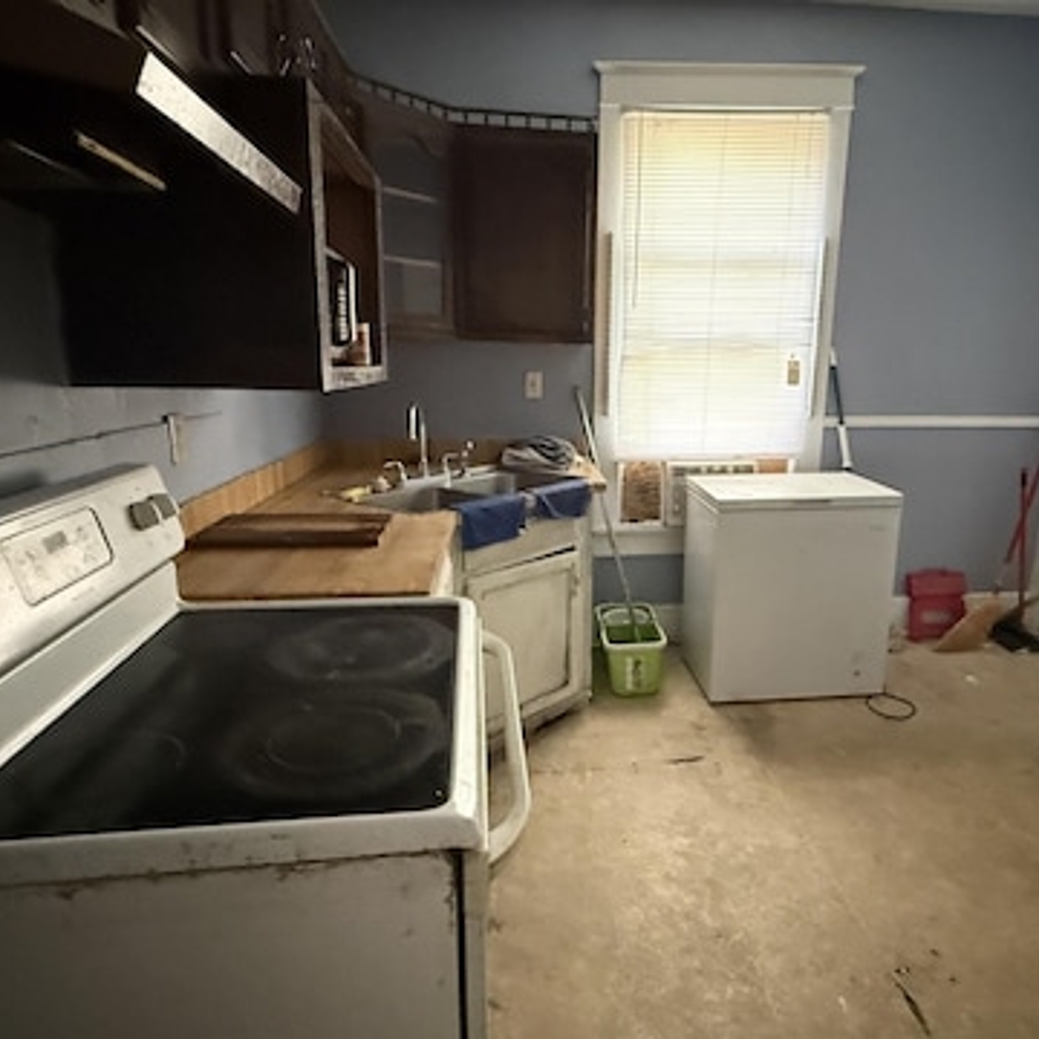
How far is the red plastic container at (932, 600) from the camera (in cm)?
359.8
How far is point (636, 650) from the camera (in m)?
2.936
